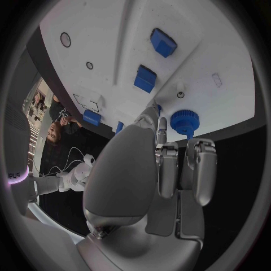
Seen from the camera, the blue gear at (x=183, y=120) lies at a depth of 11.9 centimeters.
Looking through the camera, point (x=74, y=200) is about 80.3 centimeters away.
The distance from the camera to point (x=76, y=92) exceeds that to point (x=153, y=72) by 5.4 centimeters.
From the lens, point (x=79, y=112) is about 30.1 centimeters away.
The image puts point (x=86, y=76) at a depth of 10.3 centimeters.
